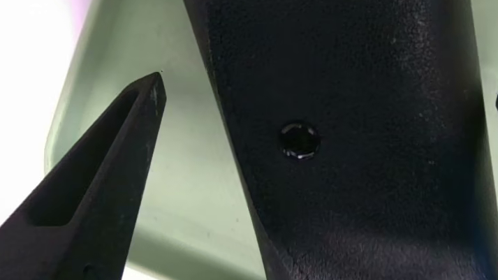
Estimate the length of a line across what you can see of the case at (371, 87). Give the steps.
Physical span ~ 6.4 cm
Edges: (220, 108), (479, 73)
Span in the image = sqrt((479 - 220)**2 + (108 - 73)**2) = 261 px
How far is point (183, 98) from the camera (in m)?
0.148
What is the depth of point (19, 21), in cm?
14.5
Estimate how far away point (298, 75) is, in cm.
10.4
